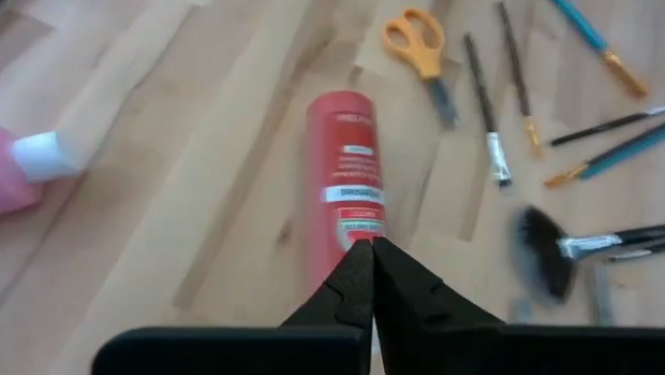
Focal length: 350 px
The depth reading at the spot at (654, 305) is two hundred fifty millimetres.
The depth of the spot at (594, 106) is three hundred nine millimetres.
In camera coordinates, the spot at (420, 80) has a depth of two hundred ninety-four millimetres.
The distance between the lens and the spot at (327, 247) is one hundred ninety-three millimetres.
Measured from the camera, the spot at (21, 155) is one hundred ninety-eight millimetres away.
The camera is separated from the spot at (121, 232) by two hundred twenty-five millimetres.
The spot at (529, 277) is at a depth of two hundred forty-six millimetres.
